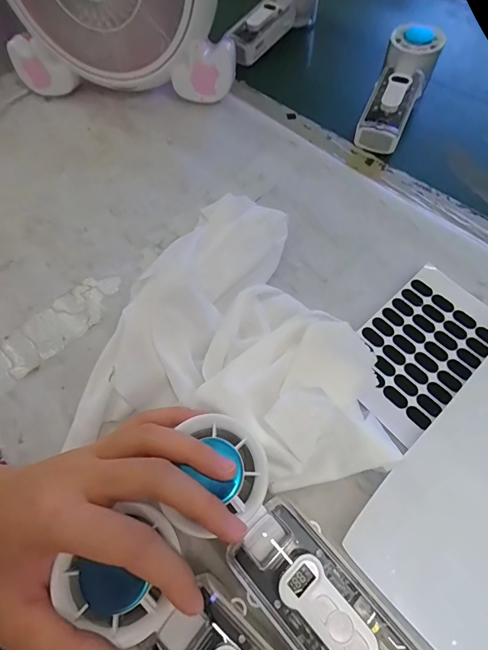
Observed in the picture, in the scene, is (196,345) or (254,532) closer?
(254,532)

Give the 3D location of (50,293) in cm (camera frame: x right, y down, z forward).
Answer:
(-16.2, -2.6, 30.7)

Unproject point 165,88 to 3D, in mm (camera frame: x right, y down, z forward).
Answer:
(-95, -284, 441)

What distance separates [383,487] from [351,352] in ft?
0.264

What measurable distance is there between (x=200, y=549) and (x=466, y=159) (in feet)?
1.850

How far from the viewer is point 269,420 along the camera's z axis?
0.212m

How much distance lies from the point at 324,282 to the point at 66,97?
396 mm

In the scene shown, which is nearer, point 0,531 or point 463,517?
point 0,531

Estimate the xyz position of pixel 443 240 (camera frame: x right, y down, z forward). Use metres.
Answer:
(0.175, -0.074, 0.326)

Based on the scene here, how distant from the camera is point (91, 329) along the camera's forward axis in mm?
289

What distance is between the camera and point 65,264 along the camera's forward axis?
1.071ft

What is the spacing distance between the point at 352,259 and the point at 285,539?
228 millimetres

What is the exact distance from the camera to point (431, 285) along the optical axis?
300 millimetres

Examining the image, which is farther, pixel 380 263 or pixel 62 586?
pixel 380 263

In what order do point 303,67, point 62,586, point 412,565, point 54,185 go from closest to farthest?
point 62,586 → point 412,565 → point 54,185 → point 303,67

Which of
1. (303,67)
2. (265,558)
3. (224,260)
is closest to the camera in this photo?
(265,558)

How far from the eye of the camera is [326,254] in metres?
0.327

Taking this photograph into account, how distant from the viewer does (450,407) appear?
0.239m

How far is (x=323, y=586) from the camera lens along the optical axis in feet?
0.576

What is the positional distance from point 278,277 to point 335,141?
211 millimetres

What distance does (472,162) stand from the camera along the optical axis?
50.5 centimetres

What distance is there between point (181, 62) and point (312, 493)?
1.459 feet

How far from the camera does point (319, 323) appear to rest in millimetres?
238
